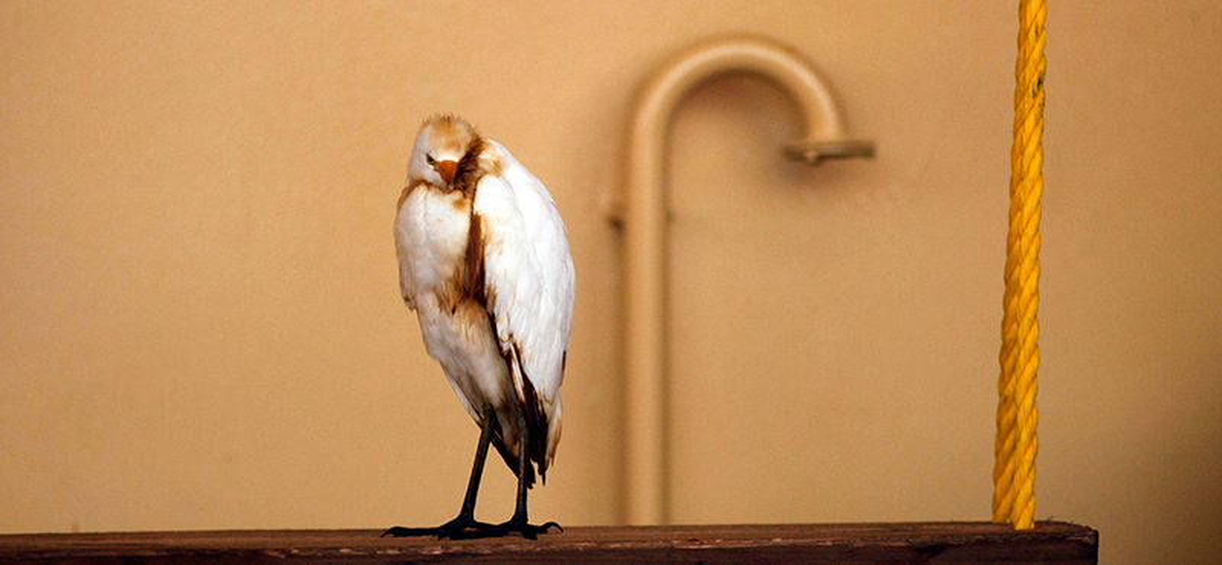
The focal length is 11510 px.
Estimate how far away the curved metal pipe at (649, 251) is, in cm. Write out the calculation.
Opposite edges: (848, 128), (624, 517)
Actual span ≈ 34.9 cm
Span in the image = √((848 − 624)² + (517 − 128)²) = 449 px
Distance from the camera = focal length × actual span / span in the image = 11510 × 34.9 / 449 = 894.7 cm
